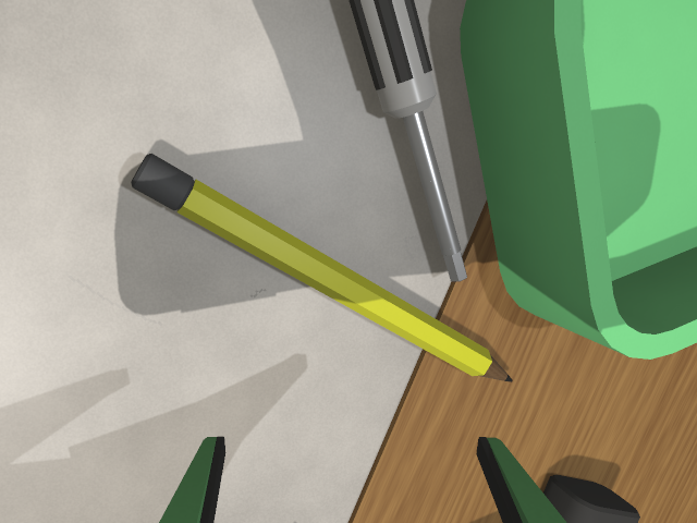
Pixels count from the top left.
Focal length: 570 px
Prompt: Calculate the end-effector-frame translation, excluding approach, that aligns the gripper with the pencil near (309, 266). Tell me briefly.
Response: You'd go 0.9 centimetres to the left and 1.7 centimetres up.

Prompt: In which lateral direction, left or right, does the tray near (647, 160) sit relative to the gripper? Tell me briefly.
Response: Easy: right.

Prompt: Distance between end-effector fingertips and the screwdriver near (406, 99)? Tell me briefly.
Response: 9.7 centimetres away.

Prompt: Please report the distance between the lens and the pencil near (309, 266). Tell me briefly.
Response: About 17.0 centimetres from the camera.

